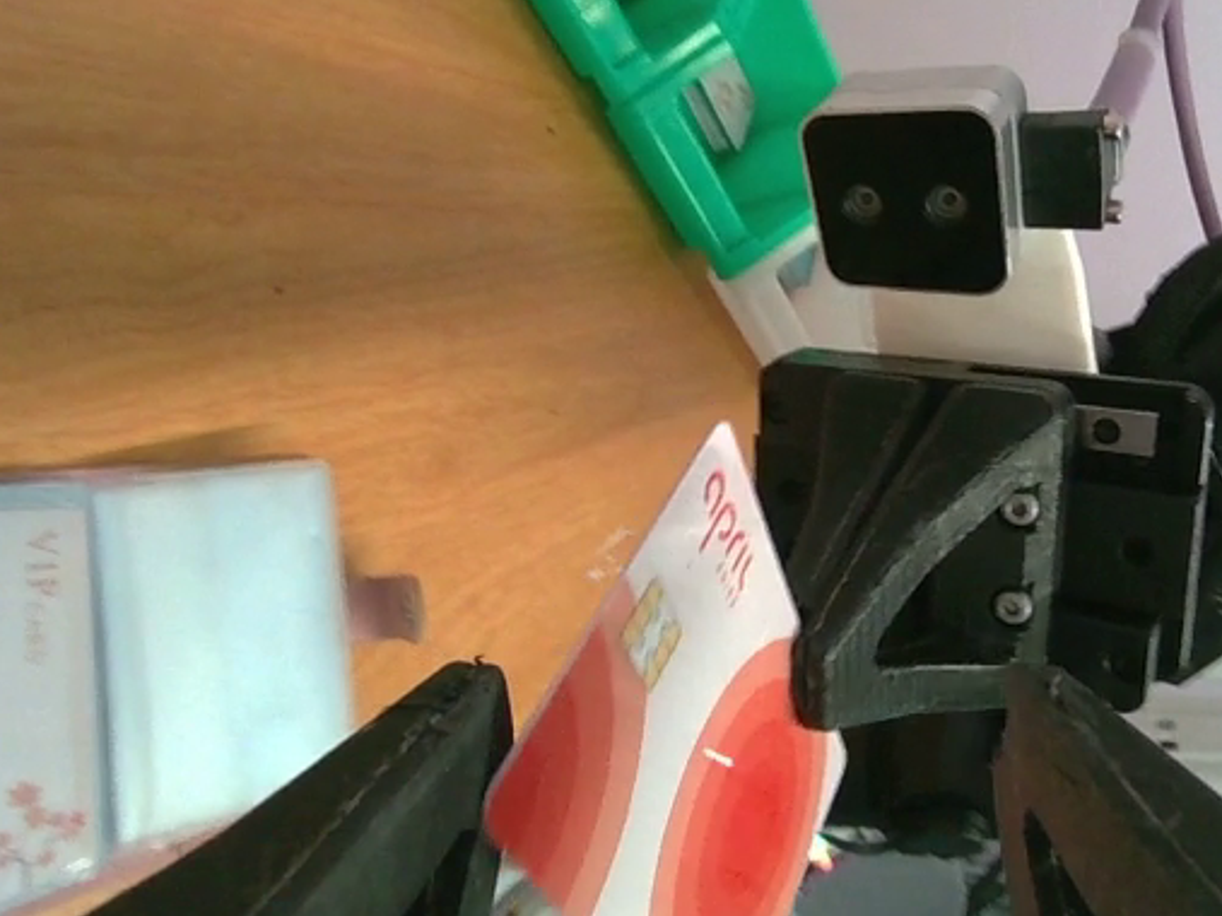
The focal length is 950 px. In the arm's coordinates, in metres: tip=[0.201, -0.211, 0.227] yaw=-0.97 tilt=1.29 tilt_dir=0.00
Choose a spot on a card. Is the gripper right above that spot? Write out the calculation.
Card: pixel (661, 796)
Spot straight below the gripper: (608, 720)
Offset right in the image ≈ 0.014 m
Offset up in the image ≈ -0.007 m
Image right, in the arm's axes = (cos(yaw), sin(yaw)) = (cos(-0.97), sin(-0.97)) = (0.565, -0.825)
Image up, in the arm's axes = (-sin(yaw), cos(yaw)) = (0.825, 0.565)
Move = offset right · image right + offset up · image up = 0.014 · (0.565, -0.825) + (-0.007) · (0.825, 0.565) = (0.002, -0.016) m
Target = tip + move = (0.201, -0.211) + (0.002, -0.016) = (0.203, -0.227) m
Distance to move = √(0.002² + (-0.016)²) = 0.016 m
Lined up (within 0.02 m)? 0.016 < 0.02, so yes
